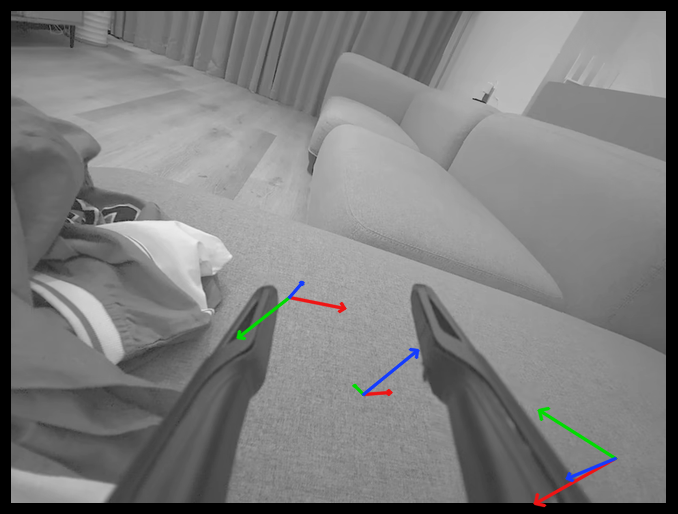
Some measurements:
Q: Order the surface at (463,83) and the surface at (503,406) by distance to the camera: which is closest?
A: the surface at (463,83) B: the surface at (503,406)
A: B
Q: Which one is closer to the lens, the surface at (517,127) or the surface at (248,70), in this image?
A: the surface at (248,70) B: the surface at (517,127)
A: B
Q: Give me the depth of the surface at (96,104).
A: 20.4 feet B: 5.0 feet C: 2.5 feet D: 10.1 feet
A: B
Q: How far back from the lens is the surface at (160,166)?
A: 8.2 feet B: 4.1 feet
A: B
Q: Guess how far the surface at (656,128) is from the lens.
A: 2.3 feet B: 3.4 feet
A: B
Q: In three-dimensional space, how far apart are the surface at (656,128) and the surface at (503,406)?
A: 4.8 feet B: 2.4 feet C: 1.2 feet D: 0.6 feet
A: A
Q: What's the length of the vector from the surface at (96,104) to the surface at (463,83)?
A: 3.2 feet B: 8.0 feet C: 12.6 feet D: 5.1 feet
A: B
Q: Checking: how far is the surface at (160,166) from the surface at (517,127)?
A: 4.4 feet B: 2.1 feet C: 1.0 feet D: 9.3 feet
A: A
